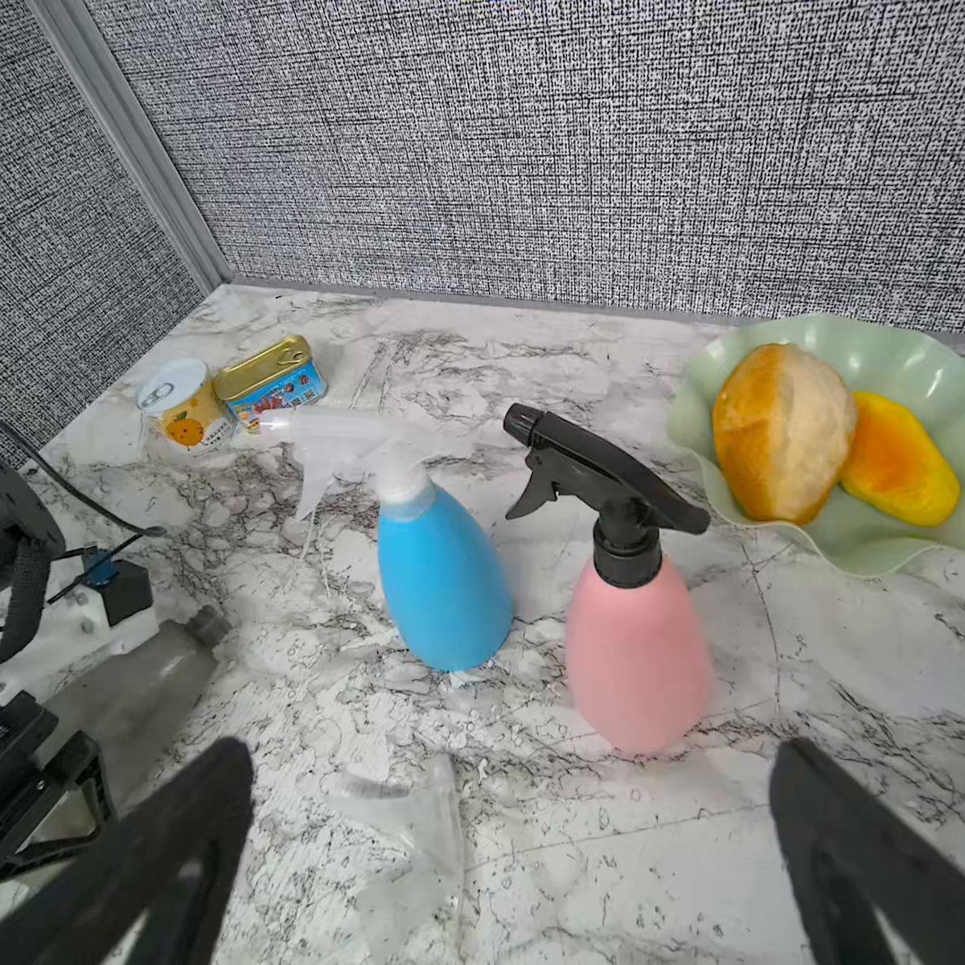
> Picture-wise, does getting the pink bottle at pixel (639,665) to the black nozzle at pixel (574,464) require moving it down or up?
Up
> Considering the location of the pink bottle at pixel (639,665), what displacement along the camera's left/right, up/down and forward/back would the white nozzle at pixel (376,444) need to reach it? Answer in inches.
Right: 5.2 inches / down: 4.1 inches / back: 0.0 inches
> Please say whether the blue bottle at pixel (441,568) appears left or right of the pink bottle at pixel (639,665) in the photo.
Left
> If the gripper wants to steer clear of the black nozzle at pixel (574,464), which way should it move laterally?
Left
